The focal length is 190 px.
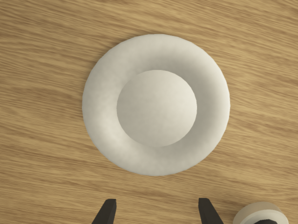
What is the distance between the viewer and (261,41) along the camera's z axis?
0.762 feet

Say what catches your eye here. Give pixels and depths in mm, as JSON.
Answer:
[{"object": "plate", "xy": [156, 105], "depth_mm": 257}]

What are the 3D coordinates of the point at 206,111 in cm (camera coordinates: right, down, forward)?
(8.0, -0.1, 25.3)

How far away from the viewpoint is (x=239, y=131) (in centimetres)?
27.1

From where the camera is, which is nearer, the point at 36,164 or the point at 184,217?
the point at 36,164

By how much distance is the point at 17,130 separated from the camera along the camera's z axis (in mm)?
277

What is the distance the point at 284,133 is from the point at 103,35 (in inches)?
11.47

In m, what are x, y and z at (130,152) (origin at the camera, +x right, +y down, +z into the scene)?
(-0.026, 0.059, 0.273)

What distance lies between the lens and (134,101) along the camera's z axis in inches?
10.08

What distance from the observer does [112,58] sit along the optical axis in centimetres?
23.0

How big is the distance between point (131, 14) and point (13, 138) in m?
0.239

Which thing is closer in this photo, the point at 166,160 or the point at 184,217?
the point at 166,160

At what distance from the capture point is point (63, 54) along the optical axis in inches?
9.60

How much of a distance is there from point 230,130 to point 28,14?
0.989ft

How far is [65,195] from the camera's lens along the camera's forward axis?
1.020 feet

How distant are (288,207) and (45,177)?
1.343ft

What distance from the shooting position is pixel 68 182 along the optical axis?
30.3cm
